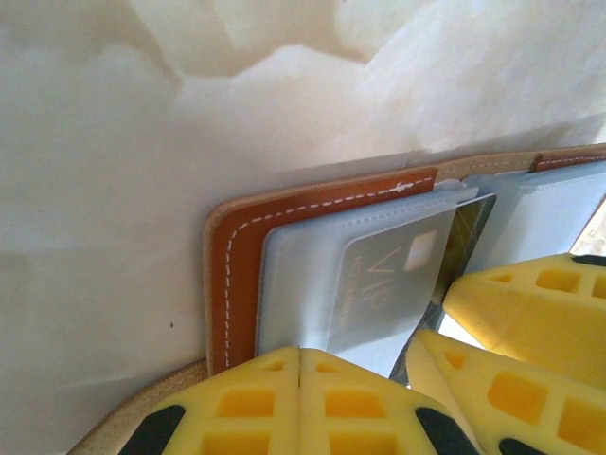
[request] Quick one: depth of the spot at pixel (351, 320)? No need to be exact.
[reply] The camera sees the spot at pixel (351, 320) at a depth of 10 centimetres.
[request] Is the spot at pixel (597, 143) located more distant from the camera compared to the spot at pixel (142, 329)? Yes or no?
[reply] yes
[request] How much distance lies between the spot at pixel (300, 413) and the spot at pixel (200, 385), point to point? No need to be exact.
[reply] Measured point to point, the spot at pixel (300, 413) and the spot at pixel (200, 385) are 2 centimetres apart.
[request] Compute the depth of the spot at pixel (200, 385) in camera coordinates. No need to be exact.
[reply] Measured from the camera, the spot at pixel (200, 385) is 7 centimetres away.
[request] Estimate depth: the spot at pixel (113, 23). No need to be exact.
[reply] From the lens, the spot at pixel (113, 23) is about 4 centimetres away.
